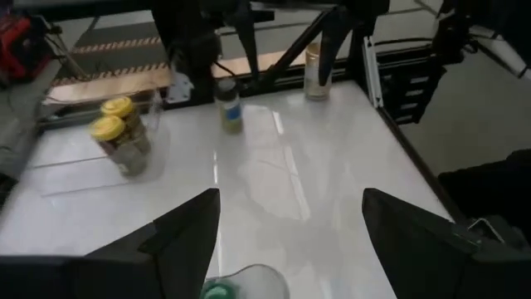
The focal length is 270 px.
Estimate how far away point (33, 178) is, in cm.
50.1
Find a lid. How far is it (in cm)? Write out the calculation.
Position in the image: (108, 127)
Edge pixels: (91, 131), (124, 124)
Size in the image = √((124 − 91)² + (131 − 124)²) = 34 px
Actual size ≈ 5.0 cm
Depth = focal length × actual size / size in the image = 270 × 5.0 / 34 = 39.7 cm
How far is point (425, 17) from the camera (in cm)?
251.4
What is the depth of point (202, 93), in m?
0.607
